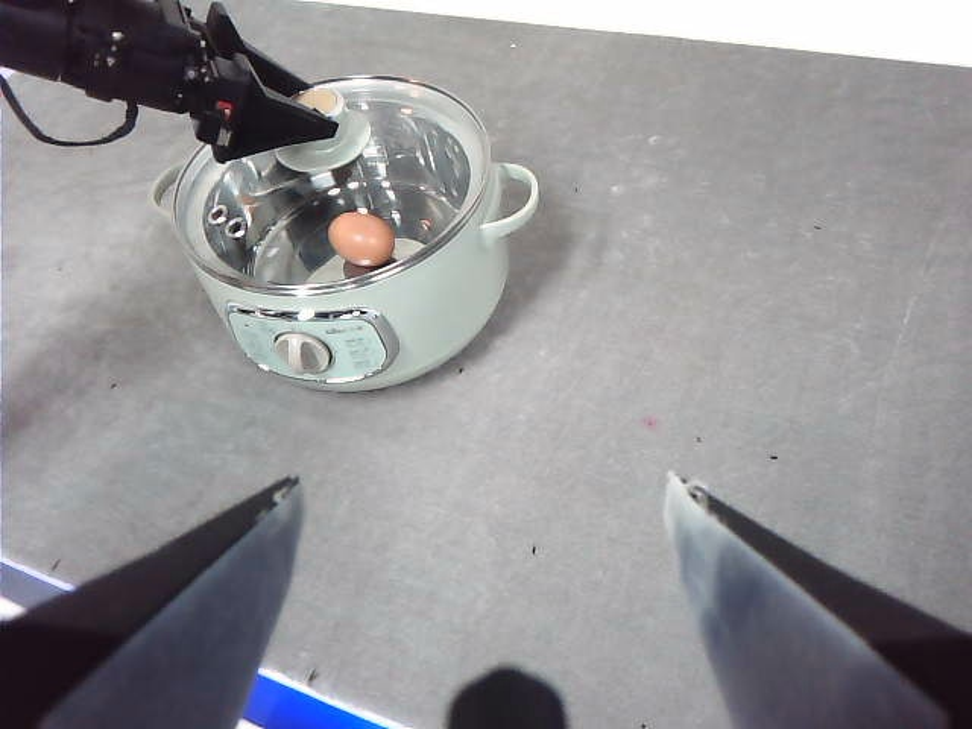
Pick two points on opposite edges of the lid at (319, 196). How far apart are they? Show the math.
True size ≈ 23.1 cm
Opposite edges: (194, 259), (477, 118)
Size in pixels = √((477 − 194)² + (259 − 118)²) = 316 px
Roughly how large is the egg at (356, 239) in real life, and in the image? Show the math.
True size ≈ 4.9 cm
Opposite edges: (330, 239), (394, 239)
Size in pixels = 394 − 330 = 64 px
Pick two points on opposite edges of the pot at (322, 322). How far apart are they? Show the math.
True size ≈ 22.4 cm
Opposite edges: (220, 314), (489, 158)
Size in pixels = √((489 − 220)² + (314 − 158)²) = 311 px
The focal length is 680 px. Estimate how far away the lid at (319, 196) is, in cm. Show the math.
Distance = focal length × true size ÷ size in pixels = 680 × 23.1 ÷ 316 = 49.7 cm
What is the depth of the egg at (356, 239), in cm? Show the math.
Distance = focal length × true size ÷ size in pixels = 680 × 4.9 ÷ 64 = 52.1 cm
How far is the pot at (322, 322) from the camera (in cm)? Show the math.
Distance = focal length × true size ÷ size in pixels = 680 × 22.4 ÷ 311 = 49.0 cm
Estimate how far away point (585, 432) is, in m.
0.515
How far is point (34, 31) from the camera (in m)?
0.365
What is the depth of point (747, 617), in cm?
10.2
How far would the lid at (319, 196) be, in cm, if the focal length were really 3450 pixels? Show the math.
Distance = focal length × true size ÷ size in pixels = 3450 × 23.1 ÷ 316 = 252.2 cm
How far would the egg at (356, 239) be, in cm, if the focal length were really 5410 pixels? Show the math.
Distance = focal length × true size ÷ size in pixels = 5410 × 4.9 ÷ 64 = 414.2 cm
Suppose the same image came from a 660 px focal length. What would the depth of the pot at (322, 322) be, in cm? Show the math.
Distance = focal length × true size ÷ size in pixels = 660 × 22.4 ÷ 311 = 47.5 cm
